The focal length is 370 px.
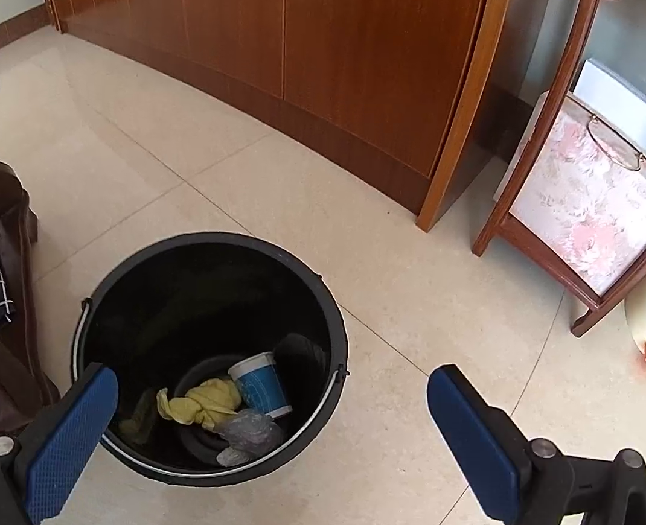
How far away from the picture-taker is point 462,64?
1.563ft

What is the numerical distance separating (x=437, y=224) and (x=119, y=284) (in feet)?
2.03

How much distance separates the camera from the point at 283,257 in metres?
0.35

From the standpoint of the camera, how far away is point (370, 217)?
73.8 cm

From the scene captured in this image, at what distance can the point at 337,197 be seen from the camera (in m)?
0.76

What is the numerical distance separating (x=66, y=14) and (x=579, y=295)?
2.41 meters

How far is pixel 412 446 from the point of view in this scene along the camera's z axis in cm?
48.2

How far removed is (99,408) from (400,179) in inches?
27.58

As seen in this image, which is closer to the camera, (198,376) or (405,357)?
(198,376)

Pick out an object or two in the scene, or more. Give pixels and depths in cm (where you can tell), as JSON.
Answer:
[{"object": "crumpled clear plastic bag", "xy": [247, 435]}, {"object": "yellow cloth", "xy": [201, 402], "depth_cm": 43.4}, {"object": "blue-and-white paper cup", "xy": [262, 387], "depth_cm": 45.2}]

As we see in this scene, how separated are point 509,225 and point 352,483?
0.51 metres

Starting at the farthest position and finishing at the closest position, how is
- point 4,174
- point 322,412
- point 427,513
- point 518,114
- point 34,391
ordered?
point 518,114, point 4,174, point 427,513, point 34,391, point 322,412

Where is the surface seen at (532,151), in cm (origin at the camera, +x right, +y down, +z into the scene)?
(33.8, -17.0, 50.2)

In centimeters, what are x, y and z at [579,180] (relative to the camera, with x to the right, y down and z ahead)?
(42.9, -13.1, 49.6)

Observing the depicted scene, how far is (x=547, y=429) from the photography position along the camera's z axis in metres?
0.50

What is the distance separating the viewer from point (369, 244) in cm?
69.5

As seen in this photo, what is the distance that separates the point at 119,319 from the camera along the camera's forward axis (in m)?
0.34

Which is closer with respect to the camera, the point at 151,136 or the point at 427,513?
the point at 427,513
